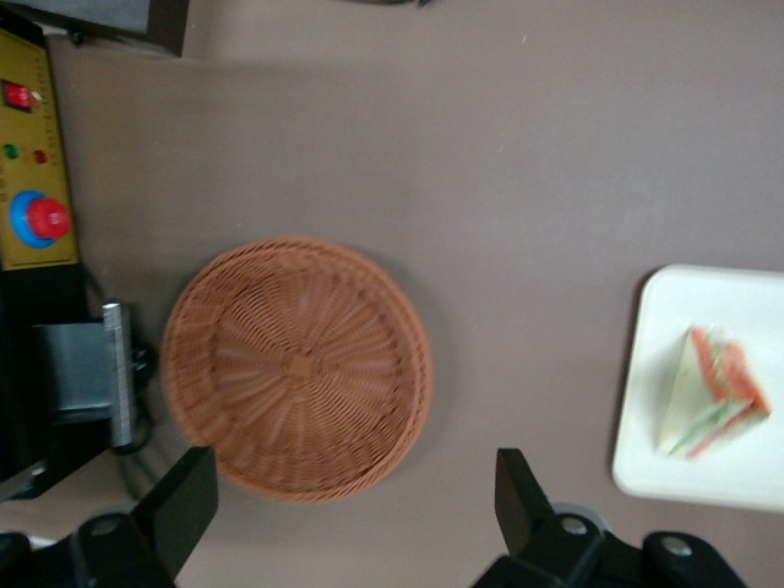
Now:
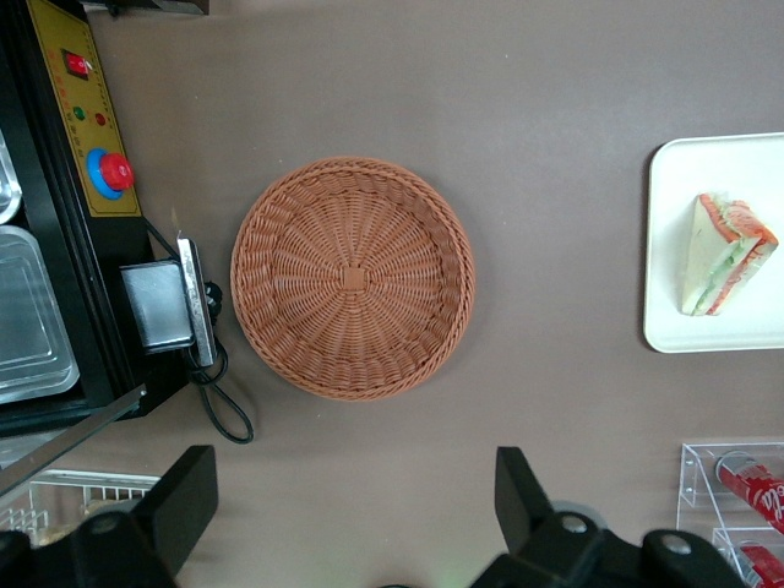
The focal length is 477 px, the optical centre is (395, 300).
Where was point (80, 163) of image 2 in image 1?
[1, 208]
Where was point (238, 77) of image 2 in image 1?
[204, 129]
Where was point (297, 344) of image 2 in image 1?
[229, 428]
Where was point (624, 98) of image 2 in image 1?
[622, 213]
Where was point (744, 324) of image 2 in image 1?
[724, 472]
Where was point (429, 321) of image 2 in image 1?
[378, 422]
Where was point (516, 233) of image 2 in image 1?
[486, 339]
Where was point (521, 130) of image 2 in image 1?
[506, 230]
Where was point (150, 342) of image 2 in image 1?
[61, 406]
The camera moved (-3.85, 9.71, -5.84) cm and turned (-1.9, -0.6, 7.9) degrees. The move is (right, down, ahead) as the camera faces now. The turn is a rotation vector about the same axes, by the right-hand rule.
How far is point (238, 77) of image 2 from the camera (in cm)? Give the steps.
Match in image 1: (204, 129)
Lens distortion: small
Corrected for the turn = (204, 129) rotated by (1.9, 0.6, -7.9) degrees = (185, 140)
Parallax in y = 140 - 77 = 63 px
Pixels from centre = 140 - 300 = -160 px
Depth = (focal length · move down - pixels from centre · move ahead) / parallax = (477 · 9.71 - (-160) · (-5.84)) / 63 = (4631.67 - 934.4) / 63 = 3697.27 / 63 = 58.7 cm
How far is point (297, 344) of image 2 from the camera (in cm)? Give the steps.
Match in image 1: (229, 428)
Lens distortion: small
Corrected for the turn = (229, 428) rotated by (1.9, 0.6, -7.9) degrees = (254, 432)
Parallax in y = 432 - 344 = 88 px
Pixels from centre = 432 - 300 = 132 px
Depth = (focal length · move down - pixels from centre · move ahead) / parallax = (477 · 9.71 - 132 · (-5.84)) / 88 = (4631.67 - (-770.88)) / 88 = 5402.55 / 88 = 61.4 cm
